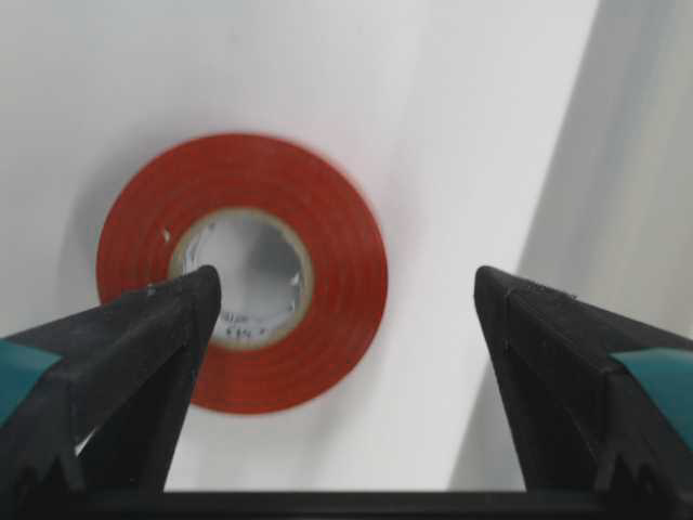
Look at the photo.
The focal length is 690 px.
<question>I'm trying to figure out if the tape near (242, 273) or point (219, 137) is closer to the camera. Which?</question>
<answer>That would be point (219, 137).</answer>
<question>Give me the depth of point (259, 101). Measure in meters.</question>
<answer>Its depth is about 0.183 m.</answer>
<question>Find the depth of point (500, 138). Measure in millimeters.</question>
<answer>About 183 mm from the camera.</answer>
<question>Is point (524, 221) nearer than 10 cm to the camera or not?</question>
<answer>no</answer>
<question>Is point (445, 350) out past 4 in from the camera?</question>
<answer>yes</answer>
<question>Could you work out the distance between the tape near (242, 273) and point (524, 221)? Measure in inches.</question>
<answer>Best guess: 3.1 in.</answer>
